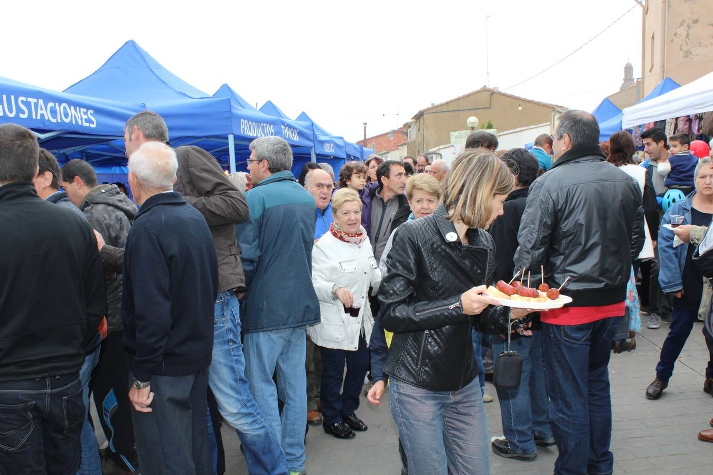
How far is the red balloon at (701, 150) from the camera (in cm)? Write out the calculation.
Opposite edges: (690, 149), (709, 149)
True span ≈ 23.6 cm
Span in pixels = 709 - 690 = 19 px
Focal length ≈ 490 px
Depth = focal length · true span / span in pixels = 490 · 23.6 / 19 = 608.6 cm
